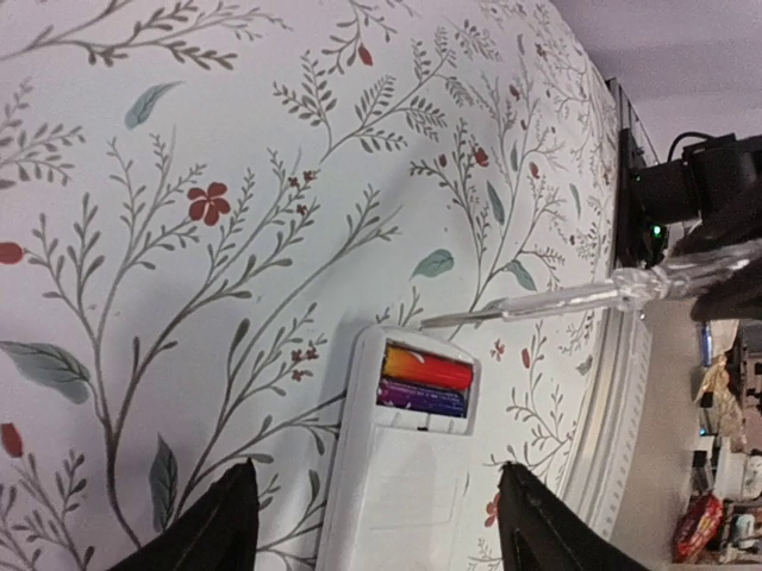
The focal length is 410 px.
### Robot gripper question: is the dark purple battery at (417,397) more than 9.3 centimeters from the fingertips in a straight line?
No.

### Toward the red-orange battery at (406,363), how far does the dark purple battery at (417,397) need to go in each camera direction: left/right, up/down, forward/back?
0.4 centimeters to the left, 1.2 centimeters up, 0.0 centimeters forward.

